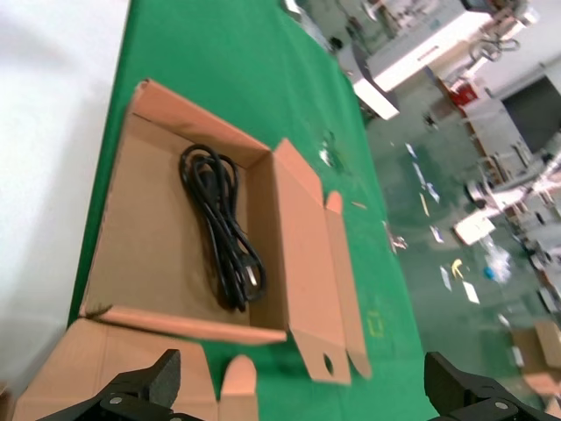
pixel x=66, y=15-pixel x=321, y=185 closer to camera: Pixel x=66, y=15.
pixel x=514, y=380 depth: 128 inches.
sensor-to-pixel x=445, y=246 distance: 139 inches.
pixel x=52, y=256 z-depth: 10 inches.
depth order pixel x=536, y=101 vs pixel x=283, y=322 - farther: Pixel x=536, y=101.
